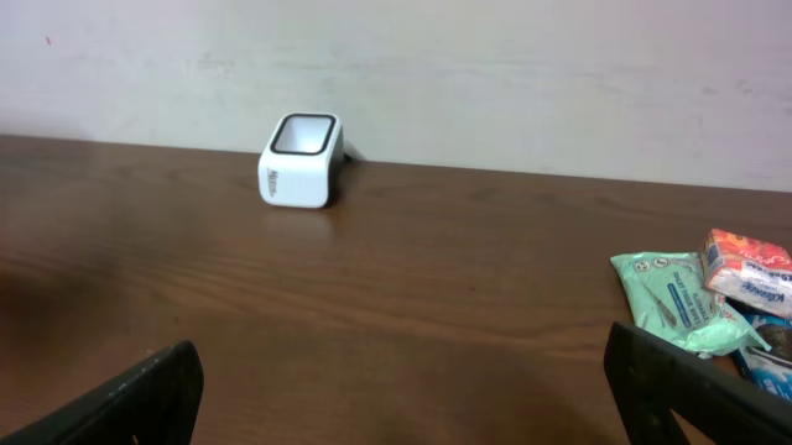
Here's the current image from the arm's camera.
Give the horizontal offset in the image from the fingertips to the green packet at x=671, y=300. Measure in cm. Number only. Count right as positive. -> +22.5
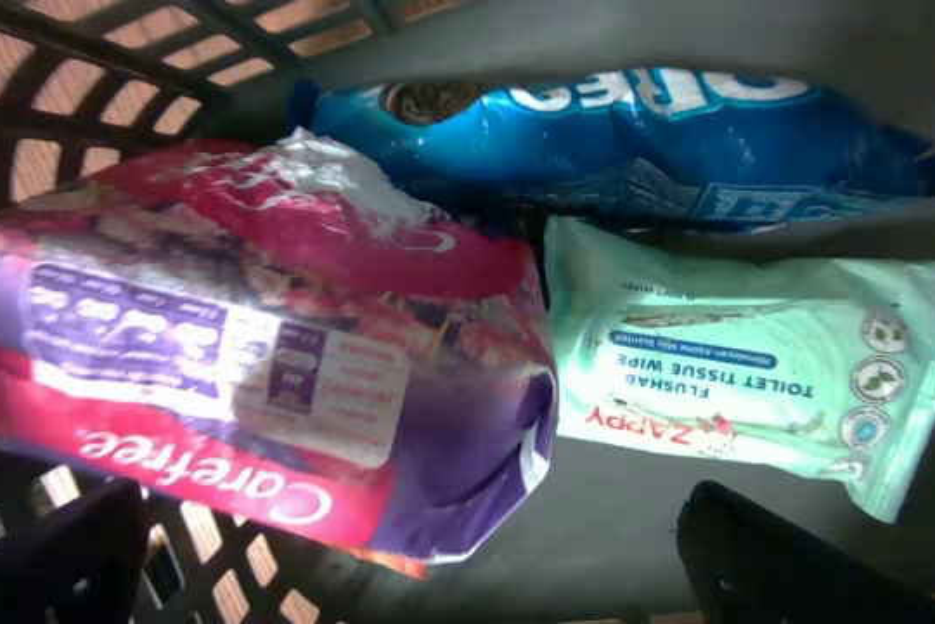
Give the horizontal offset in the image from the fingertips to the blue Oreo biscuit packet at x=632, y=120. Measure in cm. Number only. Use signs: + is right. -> +6.3
